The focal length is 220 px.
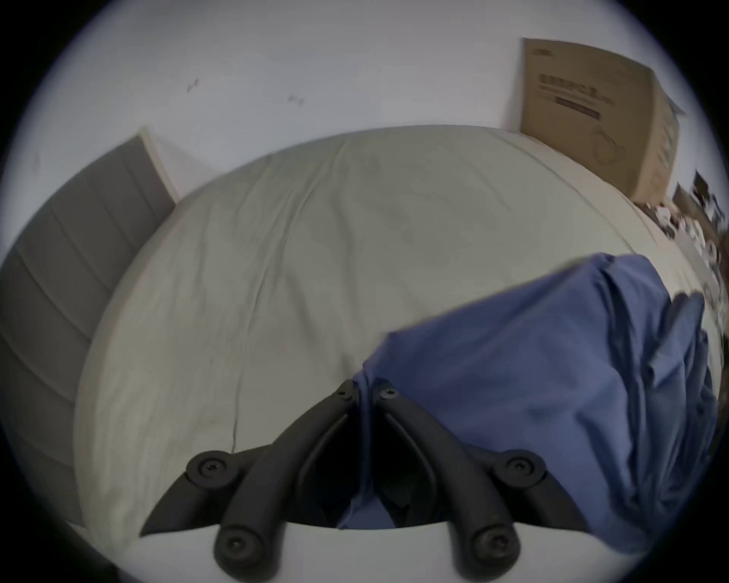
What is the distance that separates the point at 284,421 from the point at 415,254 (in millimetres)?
154

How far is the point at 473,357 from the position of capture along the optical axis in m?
0.118

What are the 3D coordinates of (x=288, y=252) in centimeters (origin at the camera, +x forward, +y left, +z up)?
(19.9, 7.4, 3.9)

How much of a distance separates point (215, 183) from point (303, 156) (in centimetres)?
31.0

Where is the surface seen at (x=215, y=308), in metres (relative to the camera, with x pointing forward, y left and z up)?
(0.169, 0.138, -0.014)

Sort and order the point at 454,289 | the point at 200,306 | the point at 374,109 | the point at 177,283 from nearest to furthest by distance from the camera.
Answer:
the point at 454,289 → the point at 200,306 → the point at 177,283 → the point at 374,109

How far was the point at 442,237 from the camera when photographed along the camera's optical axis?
0.600ft

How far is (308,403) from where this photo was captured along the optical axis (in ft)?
0.366

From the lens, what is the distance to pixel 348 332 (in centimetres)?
13.7

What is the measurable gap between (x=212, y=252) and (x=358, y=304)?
21.5 cm

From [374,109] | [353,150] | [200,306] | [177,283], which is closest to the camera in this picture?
[200,306]

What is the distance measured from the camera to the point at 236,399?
11.6 cm

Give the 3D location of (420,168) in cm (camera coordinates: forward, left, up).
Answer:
(29.3, -8.7, 19.3)

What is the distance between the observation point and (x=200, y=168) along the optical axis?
1.863 ft

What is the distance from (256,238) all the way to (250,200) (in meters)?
0.141

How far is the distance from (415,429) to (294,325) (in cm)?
11.0

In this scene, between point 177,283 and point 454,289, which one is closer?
point 454,289

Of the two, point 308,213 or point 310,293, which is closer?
point 310,293

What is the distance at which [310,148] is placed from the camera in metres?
0.492

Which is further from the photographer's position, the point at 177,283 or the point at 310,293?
the point at 177,283

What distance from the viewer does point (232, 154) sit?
1.888 feet

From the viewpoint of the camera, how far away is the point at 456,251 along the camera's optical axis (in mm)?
170

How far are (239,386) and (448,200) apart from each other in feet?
0.878
